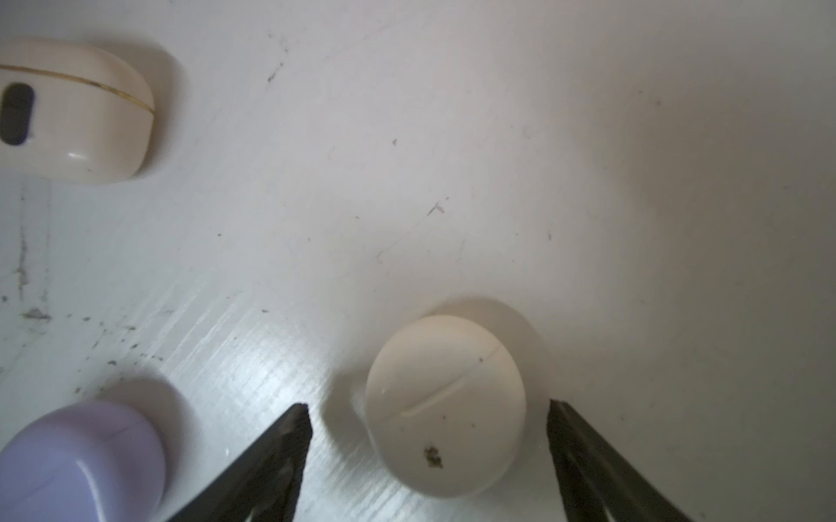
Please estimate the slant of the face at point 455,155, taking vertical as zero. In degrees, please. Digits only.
90
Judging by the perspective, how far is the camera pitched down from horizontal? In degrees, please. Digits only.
86
